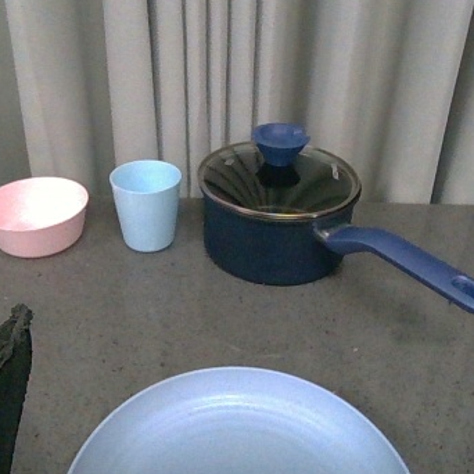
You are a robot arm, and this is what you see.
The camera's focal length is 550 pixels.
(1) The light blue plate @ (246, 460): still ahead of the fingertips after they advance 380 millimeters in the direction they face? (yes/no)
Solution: no
